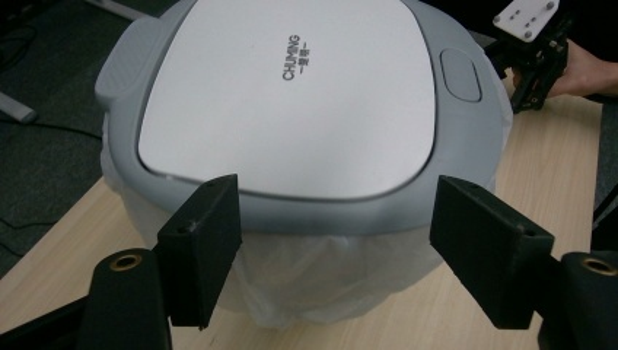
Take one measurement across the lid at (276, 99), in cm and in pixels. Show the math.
Real span ≈ 15.0 cm
Edges: (149, 99), (433, 99)
Apparent span = 433 − 149 = 284 px
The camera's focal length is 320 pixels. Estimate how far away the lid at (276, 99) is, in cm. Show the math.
Distance from the camera = focal length × real span ÷ apparent span = 320 × 15.0 ÷ 284 = 16.9 cm
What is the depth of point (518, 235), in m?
0.068
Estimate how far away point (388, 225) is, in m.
0.138
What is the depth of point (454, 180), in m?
0.095
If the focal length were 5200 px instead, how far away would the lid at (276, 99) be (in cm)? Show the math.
Distance from the camera = focal length × real span ÷ apparent span = 5200 × 15.0 ÷ 284 = 274.6 cm
